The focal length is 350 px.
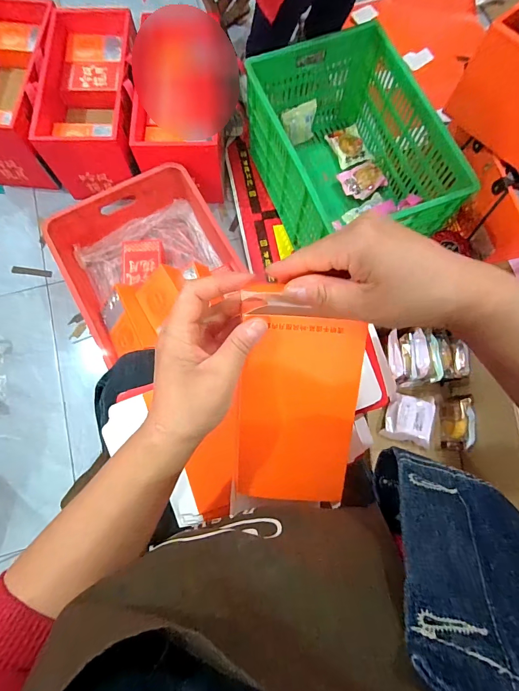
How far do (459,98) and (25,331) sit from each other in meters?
1.172

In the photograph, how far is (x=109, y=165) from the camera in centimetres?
87.3

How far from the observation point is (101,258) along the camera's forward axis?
90.9cm

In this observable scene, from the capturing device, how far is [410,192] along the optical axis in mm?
895

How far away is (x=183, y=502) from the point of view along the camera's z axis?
37.4 centimetres

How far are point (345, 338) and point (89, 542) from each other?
0.728 ft

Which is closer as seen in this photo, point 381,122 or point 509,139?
point 509,139

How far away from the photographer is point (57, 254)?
765 millimetres

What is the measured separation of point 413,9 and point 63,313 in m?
1.473

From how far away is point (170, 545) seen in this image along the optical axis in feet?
0.727

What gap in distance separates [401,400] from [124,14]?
117.0 centimetres

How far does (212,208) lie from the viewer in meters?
0.968

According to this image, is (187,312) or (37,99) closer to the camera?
(187,312)

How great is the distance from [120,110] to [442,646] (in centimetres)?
102.0

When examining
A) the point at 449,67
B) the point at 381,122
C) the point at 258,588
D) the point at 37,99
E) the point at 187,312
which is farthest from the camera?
the point at 449,67

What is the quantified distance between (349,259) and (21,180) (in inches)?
43.87

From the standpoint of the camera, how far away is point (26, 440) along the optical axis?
802 millimetres

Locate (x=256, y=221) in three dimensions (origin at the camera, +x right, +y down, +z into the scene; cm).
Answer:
(-0.9, -33.8, 96.0)

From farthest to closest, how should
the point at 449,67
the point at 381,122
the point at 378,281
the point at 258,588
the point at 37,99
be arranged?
the point at 449,67 > the point at 381,122 > the point at 37,99 > the point at 378,281 > the point at 258,588

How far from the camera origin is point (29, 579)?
0.734ft

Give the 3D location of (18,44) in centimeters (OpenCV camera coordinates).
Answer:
(-66.9, -83.5, 97.8)

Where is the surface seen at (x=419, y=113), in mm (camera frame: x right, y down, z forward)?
(351, -509, 772)

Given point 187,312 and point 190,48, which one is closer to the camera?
point 187,312
